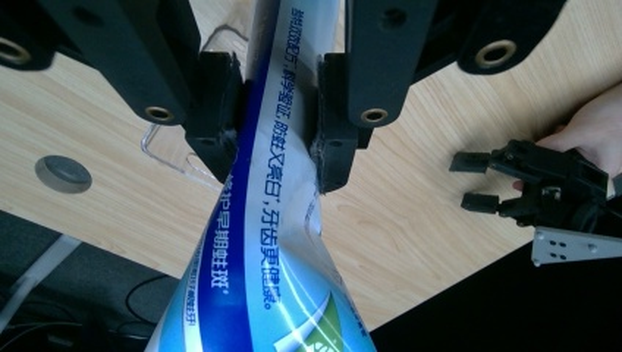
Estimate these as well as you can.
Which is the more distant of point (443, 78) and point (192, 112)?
point (443, 78)

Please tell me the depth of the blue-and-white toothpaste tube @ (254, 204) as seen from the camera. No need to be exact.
69 millimeters

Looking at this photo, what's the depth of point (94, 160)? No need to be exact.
317 millimeters

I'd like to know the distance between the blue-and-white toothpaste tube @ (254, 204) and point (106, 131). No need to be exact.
297 millimeters

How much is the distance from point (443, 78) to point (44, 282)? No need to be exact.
1675 millimeters

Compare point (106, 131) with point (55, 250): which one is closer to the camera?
point (106, 131)

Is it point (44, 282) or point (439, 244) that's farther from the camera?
point (44, 282)

